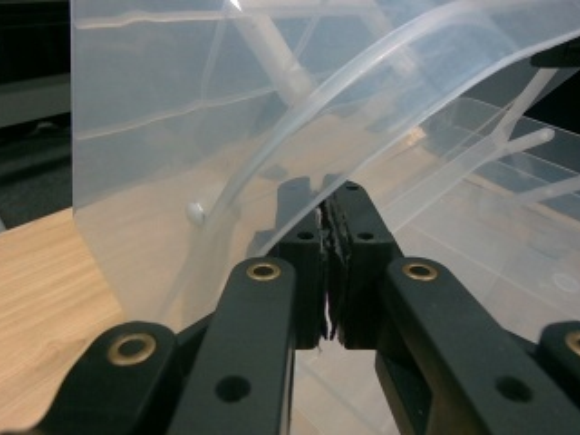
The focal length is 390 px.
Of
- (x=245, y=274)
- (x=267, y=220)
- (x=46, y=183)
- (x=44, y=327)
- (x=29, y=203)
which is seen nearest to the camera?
(x=245, y=274)

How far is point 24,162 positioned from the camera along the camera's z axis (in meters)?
1.686

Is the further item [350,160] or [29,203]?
[29,203]

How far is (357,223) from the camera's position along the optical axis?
0.091m

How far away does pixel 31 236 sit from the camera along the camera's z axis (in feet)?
1.322

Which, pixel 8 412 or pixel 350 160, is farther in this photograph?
pixel 8 412

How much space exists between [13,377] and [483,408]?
34.3cm

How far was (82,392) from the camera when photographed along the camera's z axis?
51mm

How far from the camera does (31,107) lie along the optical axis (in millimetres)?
1474

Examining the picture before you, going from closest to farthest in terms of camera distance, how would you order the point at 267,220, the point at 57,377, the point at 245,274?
the point at 245,274
the point at 267,220
the point at 57,377

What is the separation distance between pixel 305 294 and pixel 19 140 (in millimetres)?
2194

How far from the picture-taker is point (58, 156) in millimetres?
1748

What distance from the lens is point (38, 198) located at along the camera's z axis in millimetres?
1504

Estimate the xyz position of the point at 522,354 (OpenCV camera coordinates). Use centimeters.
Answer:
(3.3, 2.0, 5.6)

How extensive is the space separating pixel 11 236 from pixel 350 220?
16.97 inches

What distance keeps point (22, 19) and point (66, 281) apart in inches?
32.38

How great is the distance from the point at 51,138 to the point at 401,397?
218.0 centimetres

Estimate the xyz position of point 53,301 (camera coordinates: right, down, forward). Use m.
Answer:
(-0.208, 0.074, 0.341)

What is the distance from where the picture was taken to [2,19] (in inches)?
33.25

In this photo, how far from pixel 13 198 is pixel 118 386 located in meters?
1.776

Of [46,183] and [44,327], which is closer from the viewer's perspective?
[44,327]

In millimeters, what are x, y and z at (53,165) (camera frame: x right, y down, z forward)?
(-1027, -224, 1684)

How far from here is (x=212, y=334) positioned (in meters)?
0.061
